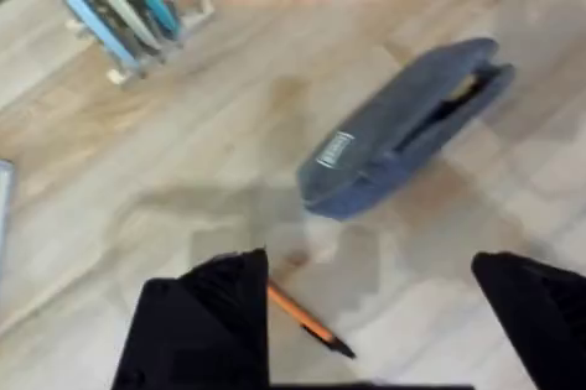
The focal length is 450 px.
<question>Give me the width of the bag at [409, 124], please. (Unit: metres)</question>
<answer>About 0.084 m.</answer>
<question>What's the distance to the orange pen at [309, 325] from the camera position in metres?</question>
<answer>About 0.464 m.</answer>
<question>What's the end-to-end length of the bag at [409, 124] in metres?</question>
<answer>About 0.227 m.</answer>
